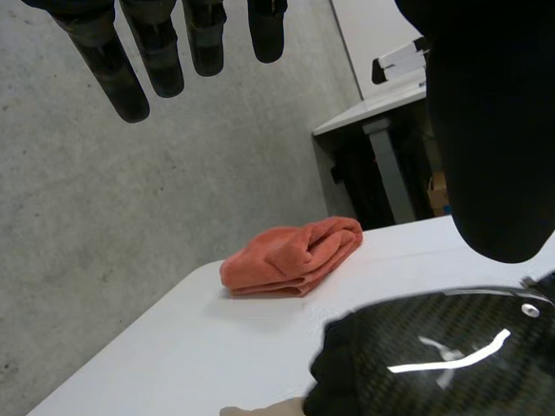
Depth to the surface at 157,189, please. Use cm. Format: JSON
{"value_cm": 86.4}
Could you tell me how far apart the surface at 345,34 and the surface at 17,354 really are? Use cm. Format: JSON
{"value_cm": 246.9}
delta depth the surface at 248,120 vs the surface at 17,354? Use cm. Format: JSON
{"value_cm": 71.2}
